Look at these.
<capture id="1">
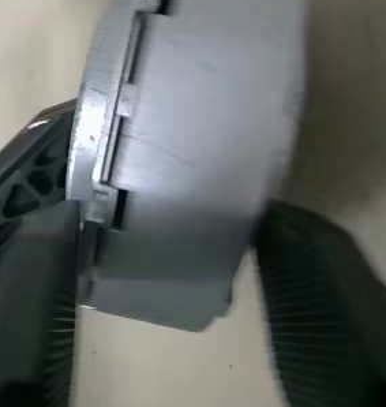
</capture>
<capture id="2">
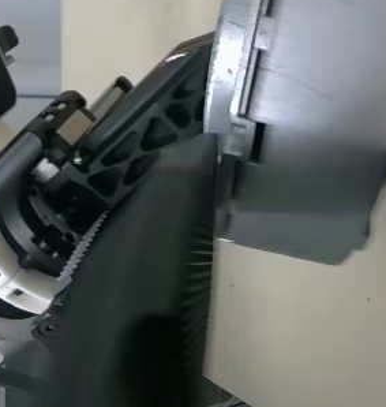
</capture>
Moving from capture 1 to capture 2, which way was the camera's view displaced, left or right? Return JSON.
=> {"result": "left"}
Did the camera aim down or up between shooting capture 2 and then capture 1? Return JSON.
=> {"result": "up"}
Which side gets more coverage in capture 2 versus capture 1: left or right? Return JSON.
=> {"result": "left"}
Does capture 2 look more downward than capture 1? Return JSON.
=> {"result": "yes"}
